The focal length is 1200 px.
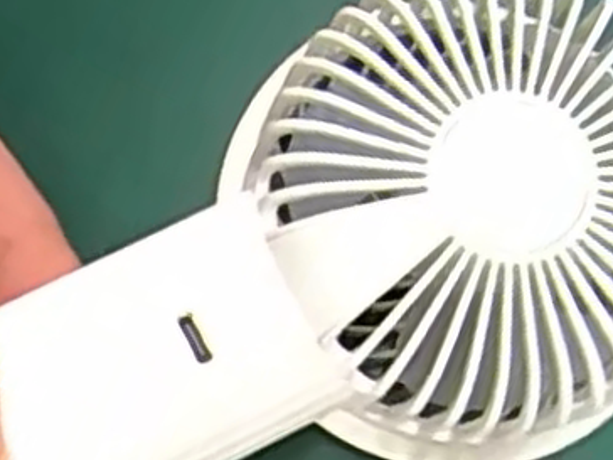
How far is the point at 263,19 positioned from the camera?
1.014ft

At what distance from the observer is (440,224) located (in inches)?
7.54

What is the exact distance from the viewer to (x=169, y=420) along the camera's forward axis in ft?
0.616

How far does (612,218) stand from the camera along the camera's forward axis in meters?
0.194

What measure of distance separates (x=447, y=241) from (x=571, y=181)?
2.2cm

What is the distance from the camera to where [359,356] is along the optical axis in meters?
0.195

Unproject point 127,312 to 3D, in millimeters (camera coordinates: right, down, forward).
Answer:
(-29, 13, 191)

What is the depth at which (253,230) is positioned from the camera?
0.646 ft

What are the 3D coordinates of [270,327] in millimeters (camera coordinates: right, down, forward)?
(-6, 16, 190)

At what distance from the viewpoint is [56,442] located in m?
0.186

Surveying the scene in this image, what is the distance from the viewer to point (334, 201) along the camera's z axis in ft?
0.631

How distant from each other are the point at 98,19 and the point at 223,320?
0.519ft

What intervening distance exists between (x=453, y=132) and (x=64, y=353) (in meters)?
0.072

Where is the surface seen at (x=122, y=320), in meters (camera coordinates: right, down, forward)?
(-0.030, 0.015, 0.191)

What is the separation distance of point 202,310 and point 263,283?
0.011m

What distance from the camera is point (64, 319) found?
0.633 ft
